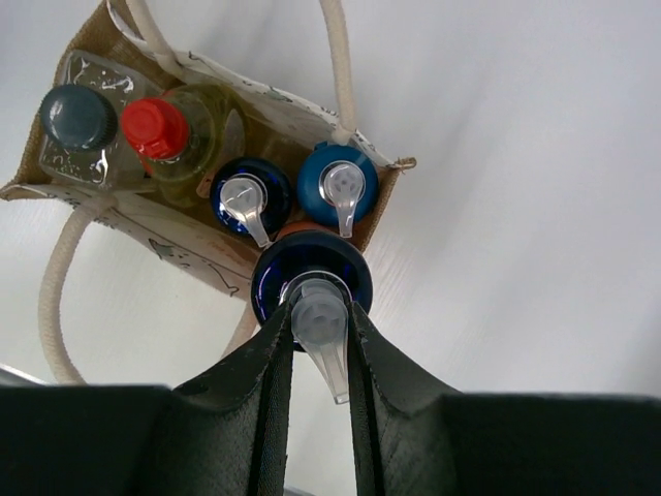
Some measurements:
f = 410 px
In reality, the blue-capped bottle at (338, 180) is 2.1 in wide.
To grasp the red cap, the gripper must open about 1.2 in.
Looking at the red cap and the blue-capped bottle at (338, 180), the camera sits closer to the red cap.
The straight-line distance between the blue-capped bottle at (338, 180) and the bag at (120, 31) is 6.6 in.
The distance between the lens and the bag is 9.8 in.
